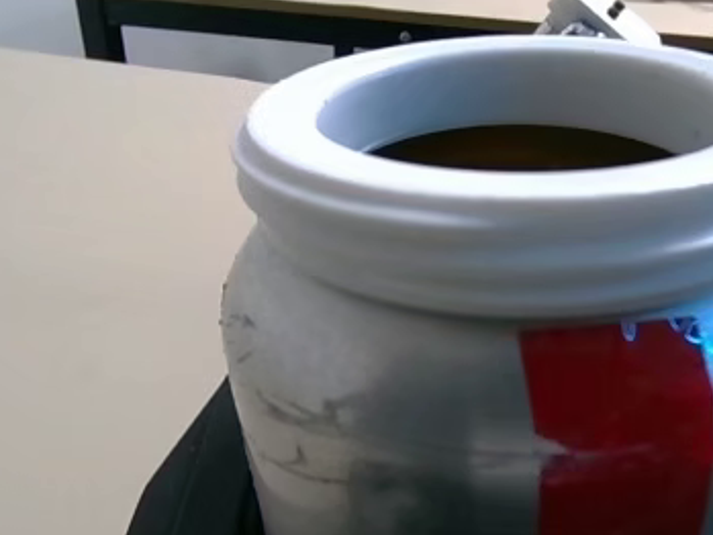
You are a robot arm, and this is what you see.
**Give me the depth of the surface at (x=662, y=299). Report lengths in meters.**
Maybe 0.060 m.

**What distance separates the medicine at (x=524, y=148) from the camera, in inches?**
Maybe 3.8 in.

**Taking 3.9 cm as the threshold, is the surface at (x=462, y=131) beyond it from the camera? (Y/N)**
Y

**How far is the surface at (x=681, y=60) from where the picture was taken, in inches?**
The camera is 3.3 in from the surface at (x=681, y=60).

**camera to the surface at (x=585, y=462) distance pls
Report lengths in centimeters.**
Somewhere near 6.0 cm.

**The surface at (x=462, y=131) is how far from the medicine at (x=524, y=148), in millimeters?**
Looks like 8 mm.

